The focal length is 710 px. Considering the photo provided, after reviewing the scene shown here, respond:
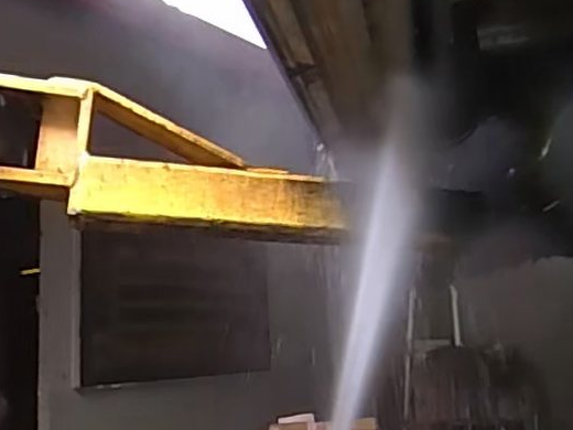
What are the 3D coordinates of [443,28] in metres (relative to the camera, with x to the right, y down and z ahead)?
(0.225, -0.268, 1.019)

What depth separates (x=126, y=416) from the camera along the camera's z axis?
8.309ft

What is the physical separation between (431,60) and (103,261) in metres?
2.042

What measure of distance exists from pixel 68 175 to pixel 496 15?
72.0 cm

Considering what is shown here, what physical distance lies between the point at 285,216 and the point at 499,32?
0.547 metres

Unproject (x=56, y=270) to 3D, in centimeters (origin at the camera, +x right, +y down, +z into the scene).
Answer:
(-85.6, 20.7, 263.8)

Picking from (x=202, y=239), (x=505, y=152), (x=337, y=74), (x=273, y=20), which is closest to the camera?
(x=273, y=20)

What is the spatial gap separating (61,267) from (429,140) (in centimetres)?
189.1

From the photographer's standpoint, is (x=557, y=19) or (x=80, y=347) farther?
(x=80, y=347)

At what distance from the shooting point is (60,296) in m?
2.568

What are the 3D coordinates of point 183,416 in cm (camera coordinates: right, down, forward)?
(-38.5, 75.1, 263.4)

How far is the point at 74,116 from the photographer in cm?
92.4

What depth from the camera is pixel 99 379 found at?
2560 mm

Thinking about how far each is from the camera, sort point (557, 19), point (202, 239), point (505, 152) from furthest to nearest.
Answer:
point (202, 239)
point (505, 152)
point (557, 19)

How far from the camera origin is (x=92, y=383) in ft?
8.249

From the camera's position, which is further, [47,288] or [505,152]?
[47,288]

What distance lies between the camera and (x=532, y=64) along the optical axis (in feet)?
4.245

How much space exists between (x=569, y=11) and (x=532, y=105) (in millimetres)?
256

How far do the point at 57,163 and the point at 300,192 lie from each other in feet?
1.050

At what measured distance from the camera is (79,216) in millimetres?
890

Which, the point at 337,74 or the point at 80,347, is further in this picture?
the point at 80,347

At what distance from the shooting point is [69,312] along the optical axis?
2568 mm

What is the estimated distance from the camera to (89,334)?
2581 mm
